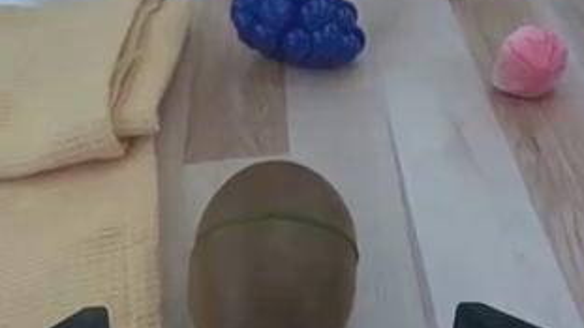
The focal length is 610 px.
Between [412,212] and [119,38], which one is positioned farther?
[119,38]

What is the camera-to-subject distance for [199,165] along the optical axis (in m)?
0.261

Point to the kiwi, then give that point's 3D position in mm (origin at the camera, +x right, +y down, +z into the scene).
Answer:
(273, 263), at (-5, 28, 168)

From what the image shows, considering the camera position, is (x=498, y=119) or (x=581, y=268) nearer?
(x=581, y=268)

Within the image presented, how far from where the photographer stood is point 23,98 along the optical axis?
0.892 feet

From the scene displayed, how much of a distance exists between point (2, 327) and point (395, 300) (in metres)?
0.134

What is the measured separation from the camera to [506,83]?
27.2cm

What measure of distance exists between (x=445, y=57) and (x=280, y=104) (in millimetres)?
82

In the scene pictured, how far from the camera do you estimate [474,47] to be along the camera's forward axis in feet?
1.003

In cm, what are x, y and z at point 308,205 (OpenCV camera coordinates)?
(0.4, 1.2, 18.1)

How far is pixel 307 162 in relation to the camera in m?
0.258

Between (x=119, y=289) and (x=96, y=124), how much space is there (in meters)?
0.075

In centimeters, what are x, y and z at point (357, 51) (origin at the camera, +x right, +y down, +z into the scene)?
(2.9, -5.1, 29.4)

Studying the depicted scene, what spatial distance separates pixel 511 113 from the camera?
27.0cm

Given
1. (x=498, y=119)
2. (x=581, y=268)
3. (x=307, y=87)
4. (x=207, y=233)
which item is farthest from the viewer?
(x=307, y=87)

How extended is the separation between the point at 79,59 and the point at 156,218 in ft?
0.332

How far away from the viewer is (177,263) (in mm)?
223

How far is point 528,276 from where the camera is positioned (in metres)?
0.210
